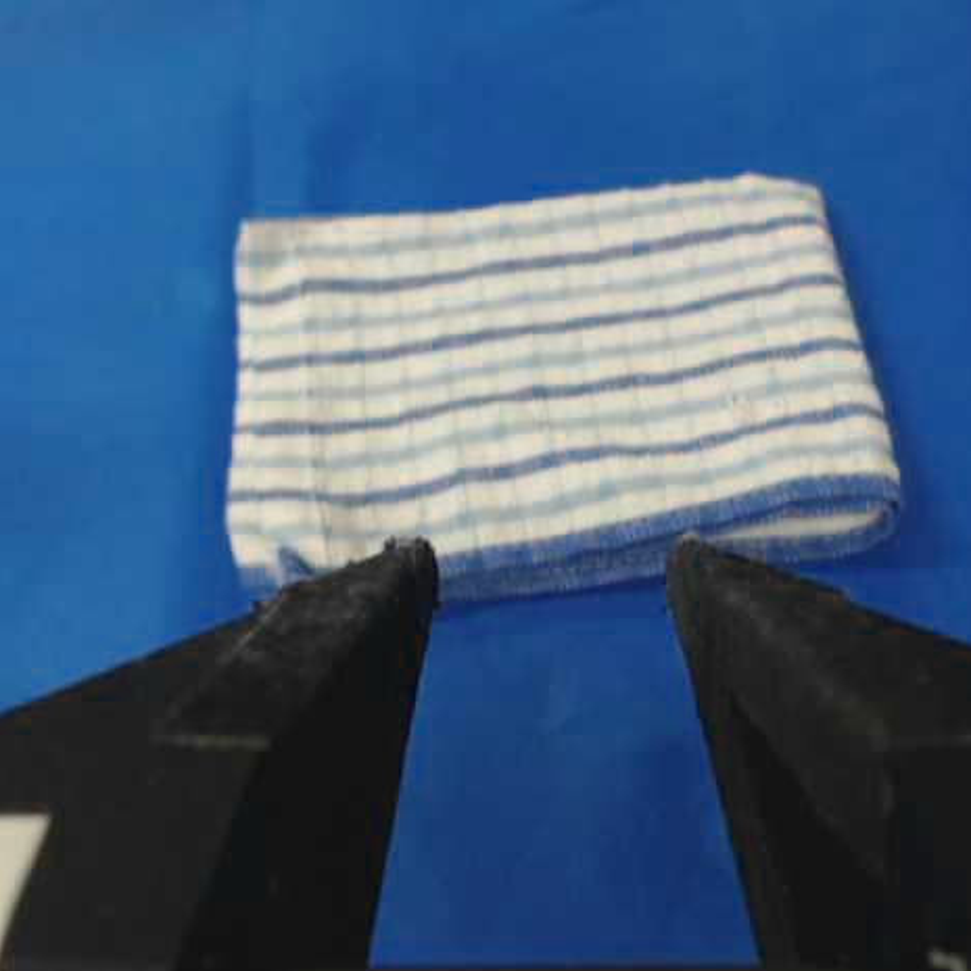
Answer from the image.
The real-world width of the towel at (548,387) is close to 18.3 cm.
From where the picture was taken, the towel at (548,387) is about 39.7 cm away.
